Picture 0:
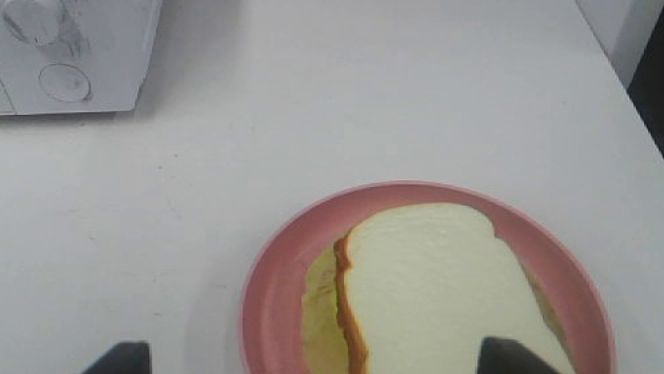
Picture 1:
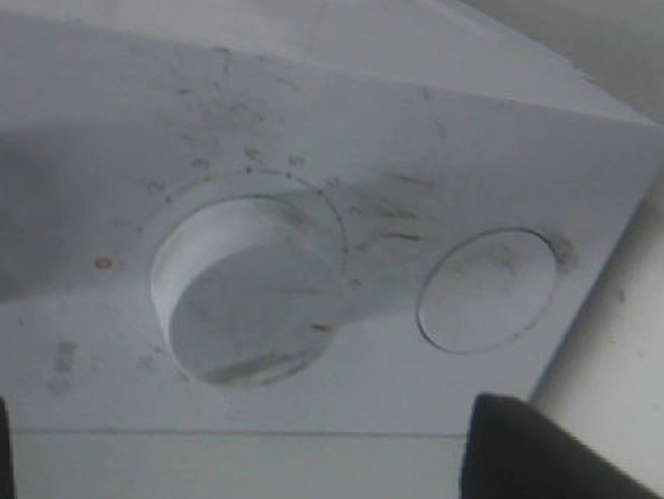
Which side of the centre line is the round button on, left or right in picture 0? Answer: left
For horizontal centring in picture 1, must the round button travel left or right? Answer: left
